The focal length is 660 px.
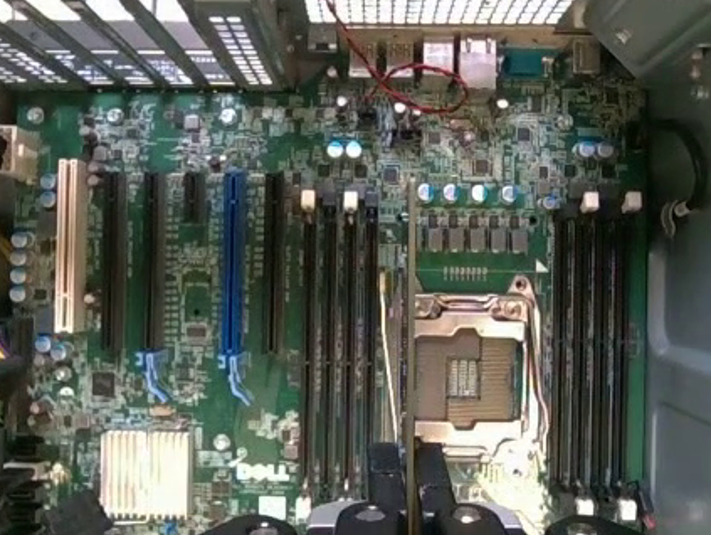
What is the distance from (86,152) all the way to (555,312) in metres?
0.251

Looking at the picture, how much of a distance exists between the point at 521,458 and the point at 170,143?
238 mm

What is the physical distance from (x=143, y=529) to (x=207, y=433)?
0.058 m

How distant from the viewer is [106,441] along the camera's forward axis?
1.070 feet

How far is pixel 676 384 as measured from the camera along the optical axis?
0.301 meters

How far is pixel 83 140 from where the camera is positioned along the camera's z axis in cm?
33.8

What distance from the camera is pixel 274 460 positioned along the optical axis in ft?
1.090

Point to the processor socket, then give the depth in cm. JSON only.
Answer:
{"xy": [463, 379], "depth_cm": 32.9}

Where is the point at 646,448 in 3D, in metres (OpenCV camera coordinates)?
(0.143, 0.089, 0.324)

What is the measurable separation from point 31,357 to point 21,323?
19 millimetres

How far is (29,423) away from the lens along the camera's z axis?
1.060 feet

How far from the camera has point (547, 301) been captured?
1.086ft

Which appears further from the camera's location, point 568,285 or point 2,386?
point 568,285

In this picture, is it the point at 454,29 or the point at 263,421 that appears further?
the point at 263,421

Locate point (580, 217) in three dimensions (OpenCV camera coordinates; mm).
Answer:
(111, -24, 326)

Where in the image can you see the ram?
(407, 369)

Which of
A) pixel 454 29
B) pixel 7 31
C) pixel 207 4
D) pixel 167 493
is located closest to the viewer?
pixel 207 4

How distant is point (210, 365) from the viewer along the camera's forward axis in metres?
0.334

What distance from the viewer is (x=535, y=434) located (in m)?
0.327
